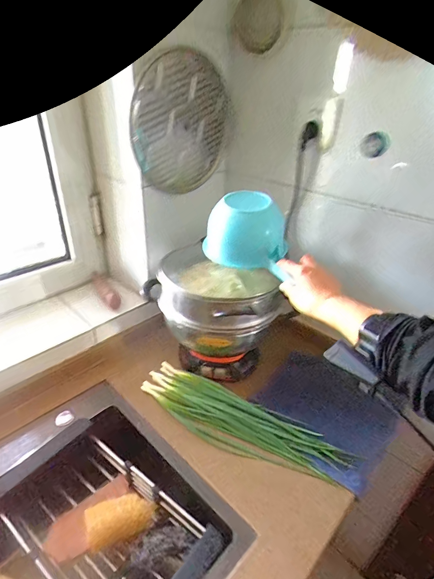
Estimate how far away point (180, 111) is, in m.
0.73
